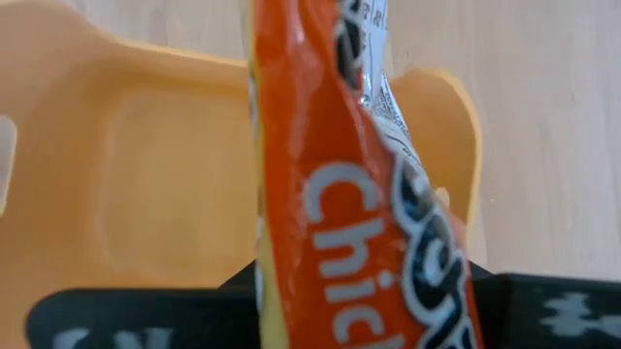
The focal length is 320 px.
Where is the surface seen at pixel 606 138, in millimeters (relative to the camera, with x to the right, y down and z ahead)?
(200, -24, 211)

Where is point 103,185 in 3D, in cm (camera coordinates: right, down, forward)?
(-11.4, 0.6, 17.4)

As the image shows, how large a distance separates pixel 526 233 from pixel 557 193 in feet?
0.112

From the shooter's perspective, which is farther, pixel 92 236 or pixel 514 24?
pixel 514 24

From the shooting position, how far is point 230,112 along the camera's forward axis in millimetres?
186

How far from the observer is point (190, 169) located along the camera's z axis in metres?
0.180

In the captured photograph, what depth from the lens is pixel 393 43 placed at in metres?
0.205

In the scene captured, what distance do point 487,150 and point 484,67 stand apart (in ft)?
0.181

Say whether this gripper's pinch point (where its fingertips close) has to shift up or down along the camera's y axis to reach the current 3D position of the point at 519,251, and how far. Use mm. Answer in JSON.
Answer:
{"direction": "down", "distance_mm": 33}

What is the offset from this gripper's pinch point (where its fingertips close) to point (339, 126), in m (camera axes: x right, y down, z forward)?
(-0.006, -0.026, -0.058)

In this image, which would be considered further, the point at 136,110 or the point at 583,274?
the point at 583,274

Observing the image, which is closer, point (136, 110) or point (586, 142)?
point (136, 110)

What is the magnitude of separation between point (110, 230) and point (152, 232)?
23 mm

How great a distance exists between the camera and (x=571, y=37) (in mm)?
210

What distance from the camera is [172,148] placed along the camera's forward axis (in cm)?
18.2

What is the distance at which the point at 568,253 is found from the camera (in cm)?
21.1

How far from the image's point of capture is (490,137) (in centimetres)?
20.8

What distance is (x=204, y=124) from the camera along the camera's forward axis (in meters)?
0.186

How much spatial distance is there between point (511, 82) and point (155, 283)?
0.249 metres

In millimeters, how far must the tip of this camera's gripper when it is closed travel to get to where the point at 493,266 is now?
155

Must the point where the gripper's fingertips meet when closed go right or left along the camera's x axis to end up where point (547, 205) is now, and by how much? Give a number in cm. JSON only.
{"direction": "right", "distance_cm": 14.9}

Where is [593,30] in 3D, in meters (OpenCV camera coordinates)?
(0.190, -0.096, 0.210)

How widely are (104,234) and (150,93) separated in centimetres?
8.2

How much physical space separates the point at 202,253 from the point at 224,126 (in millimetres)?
72

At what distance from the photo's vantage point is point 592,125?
211mm
